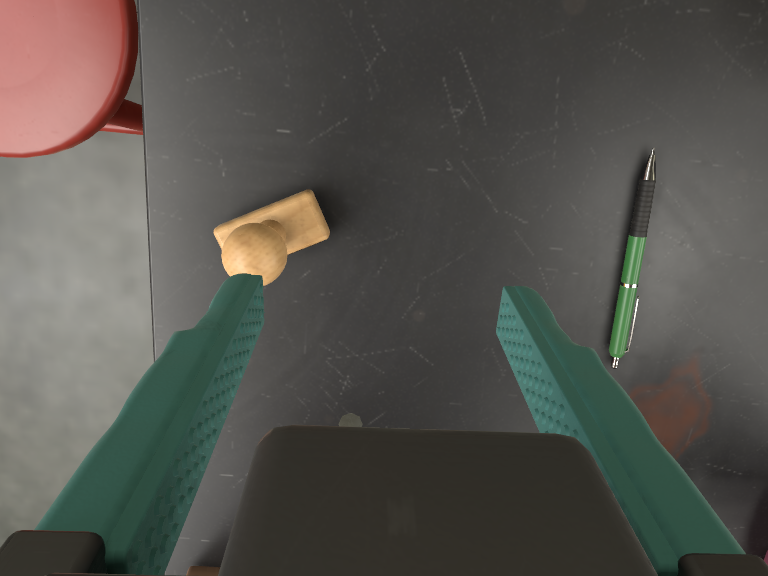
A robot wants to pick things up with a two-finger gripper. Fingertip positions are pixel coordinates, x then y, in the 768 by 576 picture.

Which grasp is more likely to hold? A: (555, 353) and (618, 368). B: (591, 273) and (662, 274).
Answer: B

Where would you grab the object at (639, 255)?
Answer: [[604, 263], [653, 264]]

